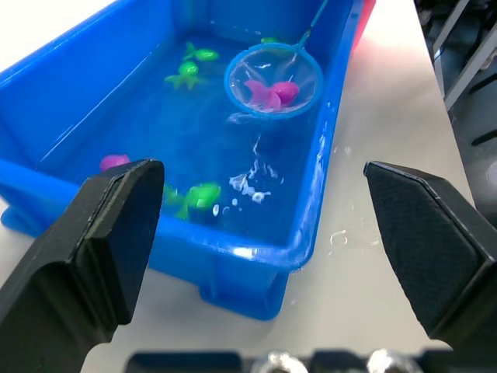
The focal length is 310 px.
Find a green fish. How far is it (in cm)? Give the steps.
Position in the image: (203, 54)
Endpoints: (186, 50), (217, 53)
Span in pixels = √((217 - 186)² + (53 - 50)²) = 31 px
Actual span ≈ 3.3 cm
Distance from the camera = focal length × actual span / span in pixels = 310 × 3.3 / 31 = 33.0 cm
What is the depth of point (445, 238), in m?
0.06
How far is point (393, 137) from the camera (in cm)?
30.6
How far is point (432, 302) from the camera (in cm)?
6.7
